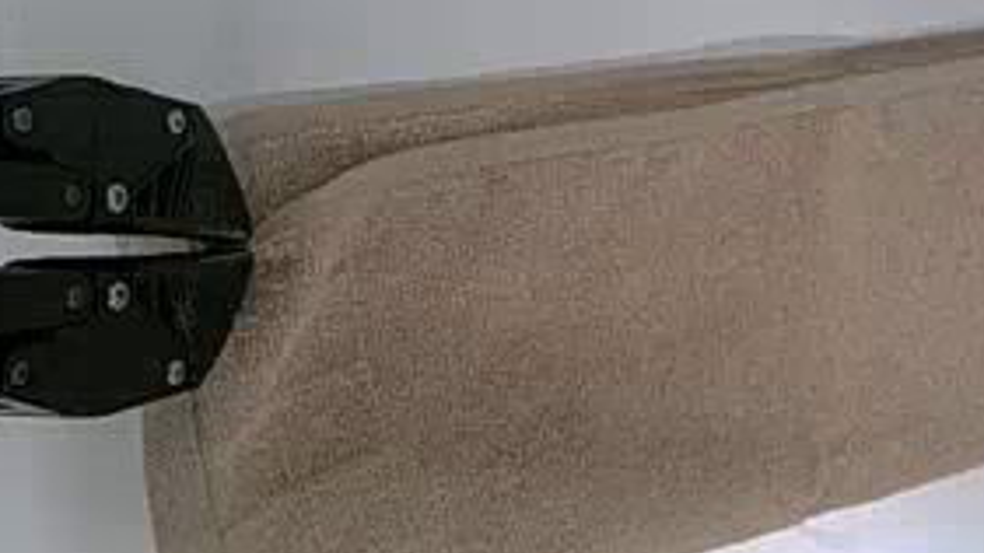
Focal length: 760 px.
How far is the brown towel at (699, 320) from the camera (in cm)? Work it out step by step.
Actual span ~ 16.7 cm
Edges: (671, 67), (724, 540)
Span in pixels = sqrt((724 - 671)**2 + (540 - 67)**2) = 476 px
Depth = focal length * actual span / span in pixels = 760 * 16.7 / 476 = 26.7 cm
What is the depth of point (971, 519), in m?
0.32
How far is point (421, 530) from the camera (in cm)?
23.7
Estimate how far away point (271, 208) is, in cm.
21.4
